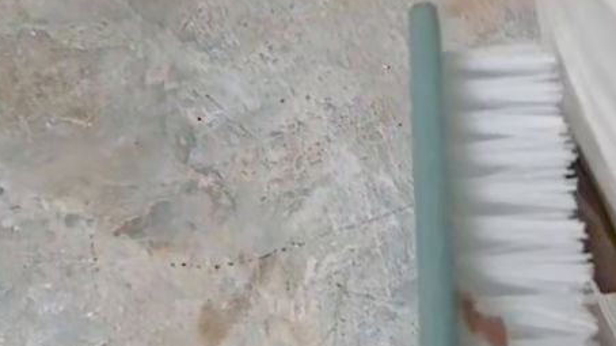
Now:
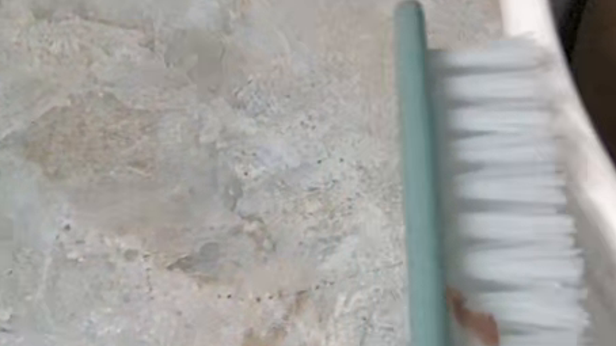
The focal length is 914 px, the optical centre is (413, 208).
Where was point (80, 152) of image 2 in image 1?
[10, 104]
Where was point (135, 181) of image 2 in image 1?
[72, 135]
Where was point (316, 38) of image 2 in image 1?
out of view
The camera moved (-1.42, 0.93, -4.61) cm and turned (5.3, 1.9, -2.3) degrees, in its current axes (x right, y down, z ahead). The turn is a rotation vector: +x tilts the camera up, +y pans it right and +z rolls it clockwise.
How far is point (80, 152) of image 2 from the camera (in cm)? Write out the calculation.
Match in image 1: (10, 104)
Lens distortion: small, but non-square pixels can throw off triangulation
Depth ≈ 32.3 cm
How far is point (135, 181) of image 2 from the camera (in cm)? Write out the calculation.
Match in image 1: (72, 135)
Lens distortion: small
Corrected for the turn = (72, 135) rotated by (-5.3, -1.9, 2.3) degrees = (40, 205)
Disparity in x = 40 - 135 = -95 px
Pixels from centre = 40 - 413 = -373 px
Depth = (focal length × move right - pixels from centre × move ahead) / disparity = (914 × (-1.42) - (-373) × (-4.61)) / (-95) = (-1297.88 - 1719.53) / (-95) = -3017.41 / (-95) = 31.8 cm
